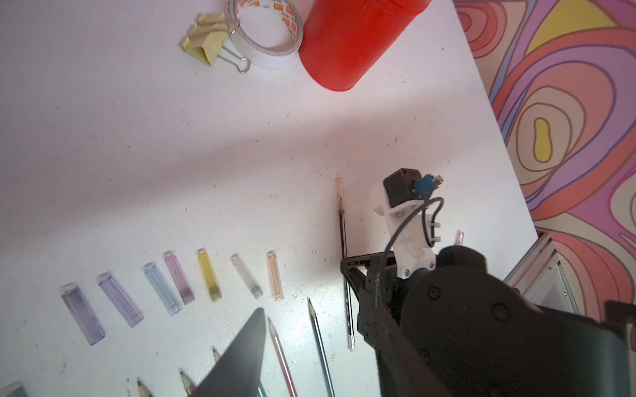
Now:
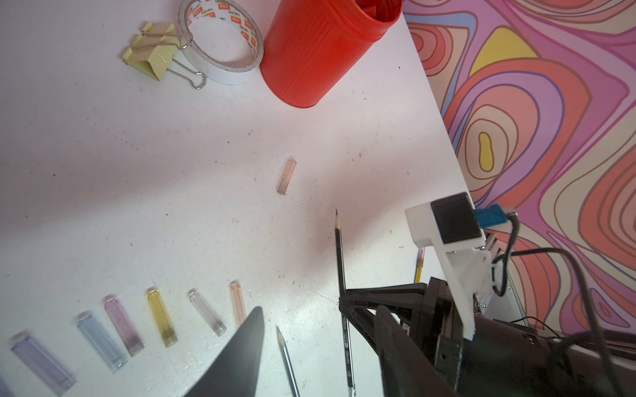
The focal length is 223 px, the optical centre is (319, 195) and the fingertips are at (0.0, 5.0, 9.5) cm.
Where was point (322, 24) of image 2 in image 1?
[360, 2]
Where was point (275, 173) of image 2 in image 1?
[310, 154]
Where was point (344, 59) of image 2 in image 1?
[382, 37]
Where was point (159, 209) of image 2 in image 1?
[209, 181]
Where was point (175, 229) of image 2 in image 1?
[221, 199]
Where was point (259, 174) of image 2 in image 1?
[295, 154]
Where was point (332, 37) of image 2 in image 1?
[371, 13]
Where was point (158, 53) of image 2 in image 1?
[211, 40]
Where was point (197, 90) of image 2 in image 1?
[242, 74]
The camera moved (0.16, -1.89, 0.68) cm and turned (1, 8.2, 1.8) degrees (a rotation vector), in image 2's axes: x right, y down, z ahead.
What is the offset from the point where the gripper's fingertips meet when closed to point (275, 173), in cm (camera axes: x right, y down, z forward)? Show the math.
Match in image 1: (310, 154)
Lens distortion: small, but non-square pixels can throw off triangulation
Estimated depth: about 28.7 cm
Right of the camera: about -5.7 cm
Down from the camera: about -2.6 cm
From the fingertips = (right, down, depth) - fingertips = (-5.7, -2.6, 28.7) - (0.0, 5.0, 9.5) = (-5.7, -7.6, 19.2) cm
If I closed now, would that point be between the fingertips? no
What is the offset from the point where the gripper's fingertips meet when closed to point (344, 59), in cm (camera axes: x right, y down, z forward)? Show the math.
Match in image 1: (382, 37)
Lens distortion: small
Without the rotation = (382, 37) rotated by (-1, -8.2, -1.8) degrees = (343, 46)
Parallax in y = 46 - 59 = -13 px
Pixels from centre = 46 - 195 = -149 px
Depth = (focal length * move down - pixels from centre * move ahead) / parallax = (223 * (-1.89) - (-149) * 0.68) / (-13) = (-421.47 - (-101.32)) / (-13) = -320.15 / (-13) = 24.6 cm
Right of the camera: about 2.7 cm
Down from the camera: about -14.0 cm
From the fingertips = (right, down, depth) - fingertips = (2.7, -14.0, 24.6) - (0.0, 5.0, 9.5) = (2.7, -19.0, 15.1) cm
If I closed now, would that point be between the fingertips? no
